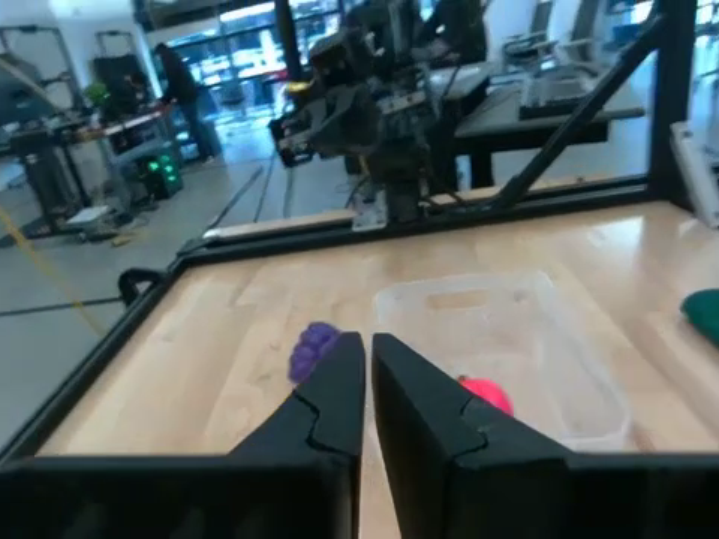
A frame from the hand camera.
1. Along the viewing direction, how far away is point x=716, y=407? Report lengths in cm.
About 35.6 centimeters.
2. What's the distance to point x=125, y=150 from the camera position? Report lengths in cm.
About 482.0 centimeters.
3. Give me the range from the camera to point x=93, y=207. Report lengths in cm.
About 462.3 centimeters.
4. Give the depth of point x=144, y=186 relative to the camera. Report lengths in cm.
About 495.7 centimeters.
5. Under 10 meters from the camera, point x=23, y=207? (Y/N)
Y.
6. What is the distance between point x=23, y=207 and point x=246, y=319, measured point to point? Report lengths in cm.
About 571.6 centimeters.
